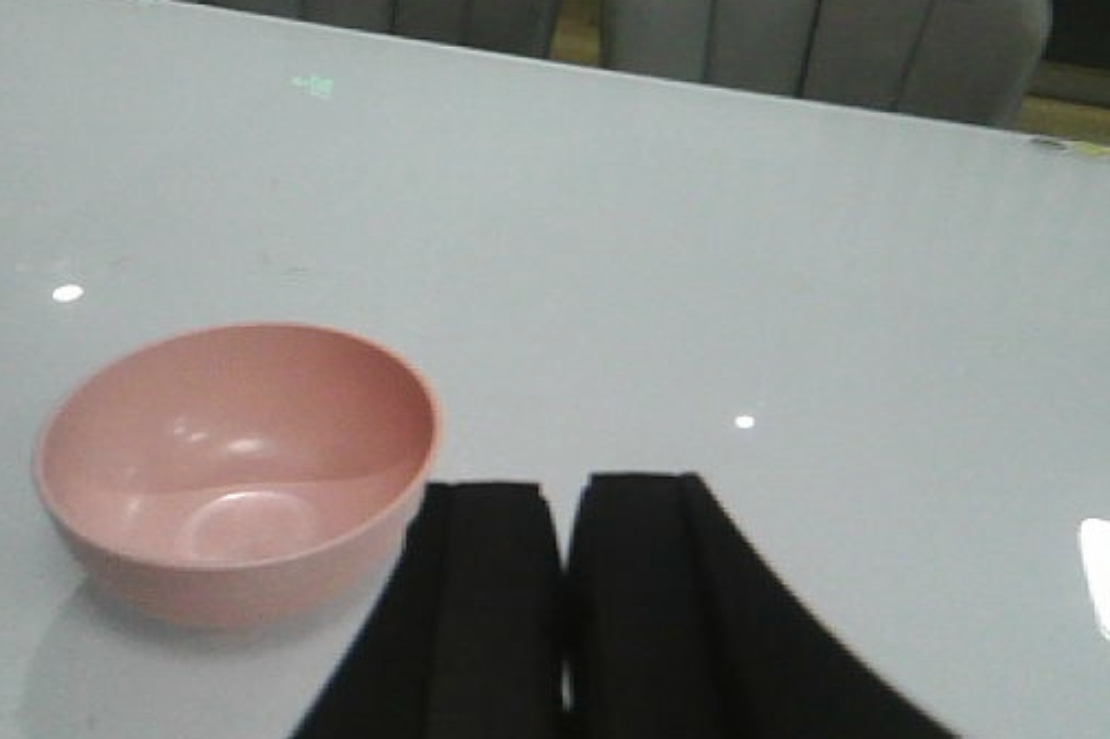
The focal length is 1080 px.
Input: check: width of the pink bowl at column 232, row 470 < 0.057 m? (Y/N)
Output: N
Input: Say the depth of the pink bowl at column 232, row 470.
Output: 42.7 cm
